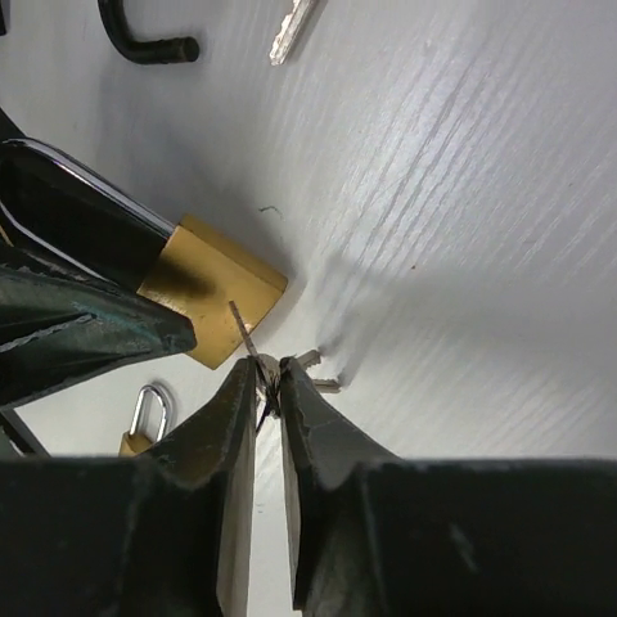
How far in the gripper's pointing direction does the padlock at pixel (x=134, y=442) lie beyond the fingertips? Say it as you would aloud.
four centimetres

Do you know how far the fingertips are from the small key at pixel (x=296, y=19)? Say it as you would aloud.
eleven centimetres

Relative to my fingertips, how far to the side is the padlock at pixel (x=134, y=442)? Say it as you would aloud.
left: eight centimetres

